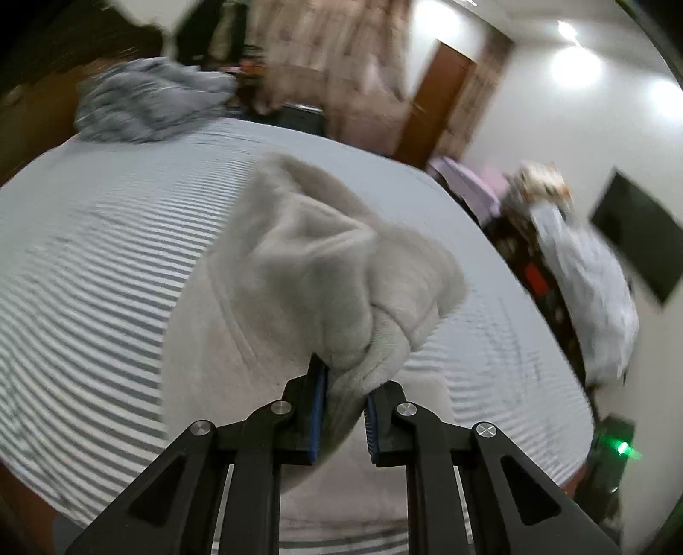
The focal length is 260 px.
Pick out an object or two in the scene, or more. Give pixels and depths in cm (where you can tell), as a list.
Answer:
- striped bed sheet (107,239)
- crumpled blue-grey blanket (150,103)
- wooden door (440,98): 252.0 cm

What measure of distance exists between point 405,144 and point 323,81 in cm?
132.2

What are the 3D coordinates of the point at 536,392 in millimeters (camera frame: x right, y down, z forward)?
(378, 200, 379)

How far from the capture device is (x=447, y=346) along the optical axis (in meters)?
0.38

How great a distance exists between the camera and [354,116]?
264.6 centimetres

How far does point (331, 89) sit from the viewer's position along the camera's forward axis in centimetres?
238.6

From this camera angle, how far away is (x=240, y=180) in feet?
1.81

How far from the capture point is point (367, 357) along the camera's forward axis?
9.9cm

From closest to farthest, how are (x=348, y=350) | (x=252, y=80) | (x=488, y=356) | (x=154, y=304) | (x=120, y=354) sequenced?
(x=348, y=350) → (x=120, y=354) → (x=154, y=304) → (x=488, y=356) → (x=252, y=80)

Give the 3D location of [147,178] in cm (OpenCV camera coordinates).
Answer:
(-44.9, -25.6, 44.2)

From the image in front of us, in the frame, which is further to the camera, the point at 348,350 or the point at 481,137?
the point at 481,137

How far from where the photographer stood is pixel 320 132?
8.646 ft

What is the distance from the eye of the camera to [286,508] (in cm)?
16.8

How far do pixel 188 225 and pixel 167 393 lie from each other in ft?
0.95

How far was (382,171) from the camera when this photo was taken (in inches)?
40.72

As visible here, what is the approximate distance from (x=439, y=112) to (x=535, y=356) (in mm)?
3367

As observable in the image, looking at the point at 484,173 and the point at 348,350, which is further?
the point at 484,173

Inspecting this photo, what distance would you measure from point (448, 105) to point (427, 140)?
591mm
